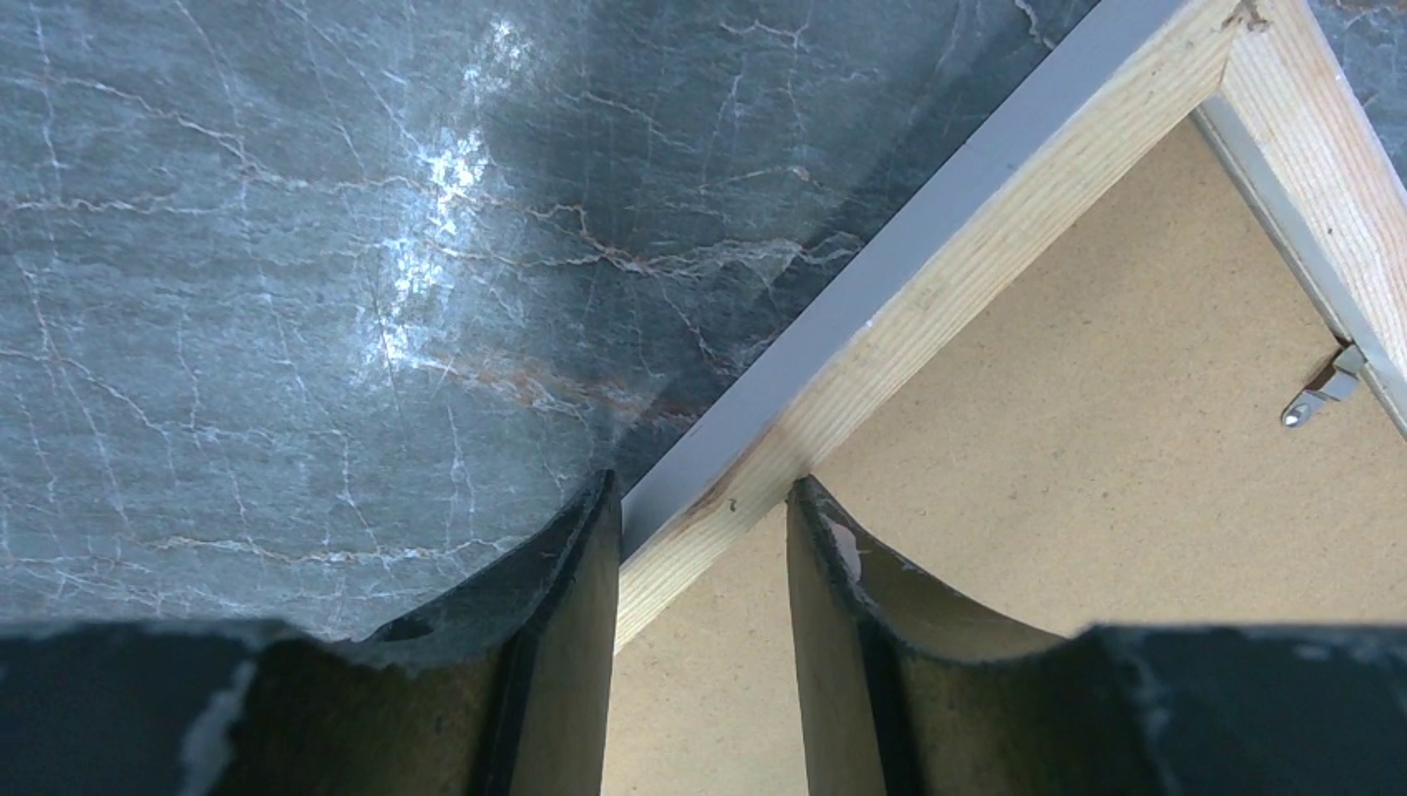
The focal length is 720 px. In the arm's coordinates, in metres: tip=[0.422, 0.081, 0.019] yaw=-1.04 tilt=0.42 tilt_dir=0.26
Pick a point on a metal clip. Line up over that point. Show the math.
Metal clip: at (1331, 388)
Going straight down, the gripper lands at: (705, 490)
Gap right in the image ≈ 0.136 m
Gap up in the image ≈ 0.016 m
Image right, in the arm's axes = (cos(yaw), sin(yaw)) = (cos(-1.04), sin(-1.04)) = (0.506, -0.862)
Image up, in the arm's axes = (-sin(yaw), cos(yaw)) = (0.862, 0.506)
Move = gap right * image right + gap up * image up = 0.136 * (0.506, -0.862) + 0.016 * (0.862, 0.506) = (0.083, -0.109) m
Target = tip + move = (0.422, 0.081) + (0.083, -0.109) = (0.505, -0.028) m
Distance to move = sqrt(0.083^2 + (-0.109)^2) = 0.137 m
Lined up before moving (within 0.02 m)? 0.137 >= 0.02, so no
